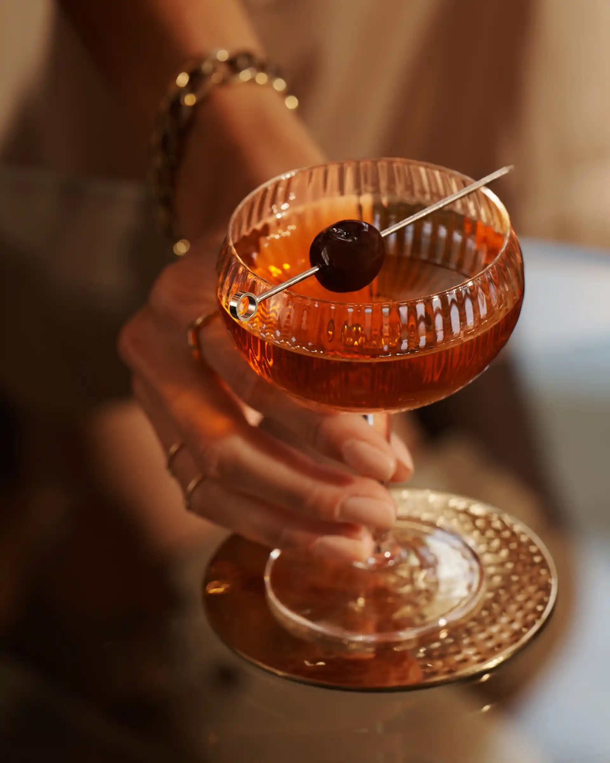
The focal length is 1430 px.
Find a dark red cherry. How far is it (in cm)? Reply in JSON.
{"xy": [348, 255], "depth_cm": 40.0}
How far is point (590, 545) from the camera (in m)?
0.463
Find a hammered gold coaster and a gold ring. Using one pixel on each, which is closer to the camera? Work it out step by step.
Hammered gold coaster: at (402, 661), depth ≈ 42.5 cm
Gold ring: at (196, 333), depth ≈ 47.6 cm
Depths: 42.5 < 47.6
Closer to the camera: hammered gold coaster
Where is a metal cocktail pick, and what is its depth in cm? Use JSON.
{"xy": [252, 302], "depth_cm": 39.6}
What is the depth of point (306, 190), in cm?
45.9
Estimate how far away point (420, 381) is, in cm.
40.1
